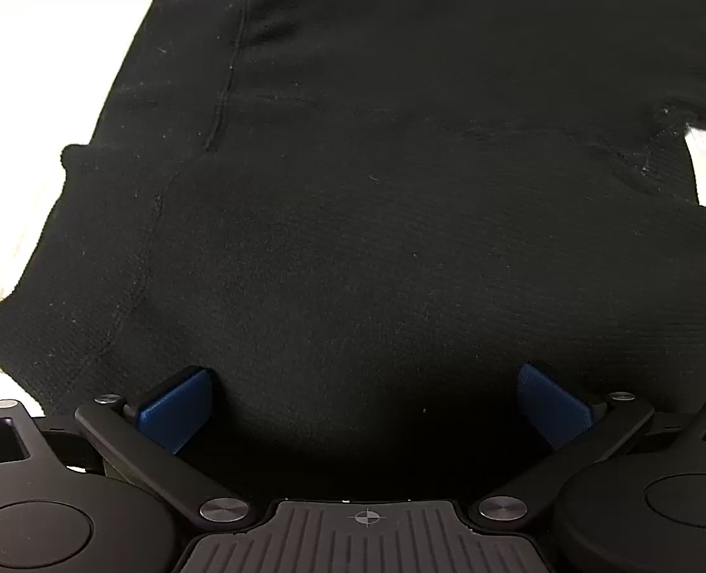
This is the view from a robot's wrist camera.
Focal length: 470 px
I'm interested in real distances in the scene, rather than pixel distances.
Length of the straight line joining the spot at x=442, y=236 and the spot at x=682, y=389?
~3.9 inches
Length of the straight line joining the spot at x=203, y=80 and the spot at x=509, y=367?
~7.2 inches
Length of the straight line joining the spot at x=324, y=2 and the spot at x=580, y=54?
~5.3 inches
What is the distance between the camera and the spot at x=509, y=367?
~5.4 inches
How much distance separates the camera from the spot at x=442, y=236?
~6.2 inches
Need depth of the spot at x=324, y=2 from the camera.
~8.4 inches
